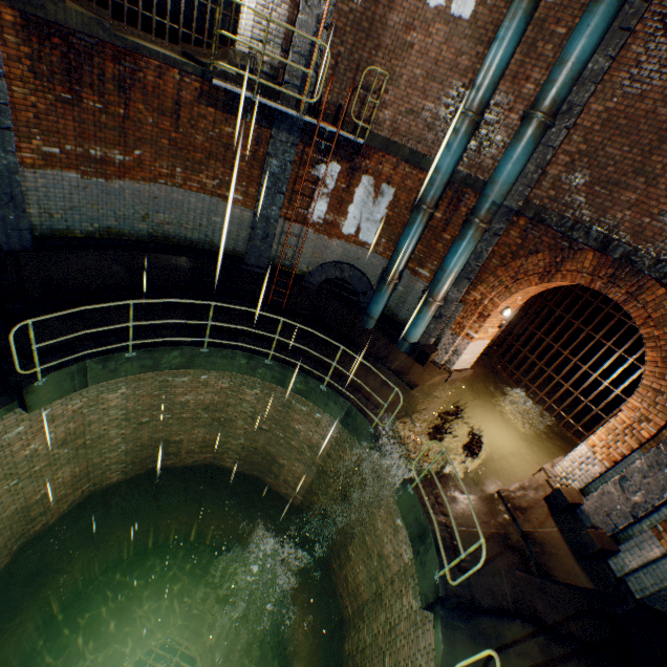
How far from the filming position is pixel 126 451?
8.80 meters

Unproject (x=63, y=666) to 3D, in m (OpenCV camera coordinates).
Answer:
(-8.22, 10.15, 10.22)

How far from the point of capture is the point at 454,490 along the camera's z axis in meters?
6.69

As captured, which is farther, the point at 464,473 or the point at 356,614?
the point at 356,614

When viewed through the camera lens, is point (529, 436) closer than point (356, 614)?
No

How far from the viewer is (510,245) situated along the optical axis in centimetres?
791

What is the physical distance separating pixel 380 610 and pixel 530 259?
27.2 ft

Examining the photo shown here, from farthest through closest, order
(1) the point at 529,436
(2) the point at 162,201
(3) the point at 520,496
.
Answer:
(1) the point at 529,436 > (2) the point at 162,201 > (3) the point at 520,496

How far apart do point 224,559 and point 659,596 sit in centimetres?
1337

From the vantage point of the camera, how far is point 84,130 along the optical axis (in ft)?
22.5

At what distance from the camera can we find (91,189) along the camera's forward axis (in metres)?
7.53

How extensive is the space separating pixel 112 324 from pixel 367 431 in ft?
19.4

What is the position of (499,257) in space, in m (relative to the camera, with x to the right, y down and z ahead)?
(4.02, -1.83, 8.10)

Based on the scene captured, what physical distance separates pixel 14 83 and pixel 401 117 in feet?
24.6

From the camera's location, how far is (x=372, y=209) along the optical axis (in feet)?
29.8

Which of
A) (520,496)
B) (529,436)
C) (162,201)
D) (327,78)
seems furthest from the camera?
(529,436)

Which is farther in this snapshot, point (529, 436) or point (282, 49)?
point (529, 436)

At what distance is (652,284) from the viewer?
19.7 feet

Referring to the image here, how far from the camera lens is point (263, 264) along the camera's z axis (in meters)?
10.0

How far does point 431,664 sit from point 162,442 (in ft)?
25.9

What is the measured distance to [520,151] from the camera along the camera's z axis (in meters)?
6.84

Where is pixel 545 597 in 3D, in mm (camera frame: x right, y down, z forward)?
(3543, 4400, 5589)

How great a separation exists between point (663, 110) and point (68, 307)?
38.8ft
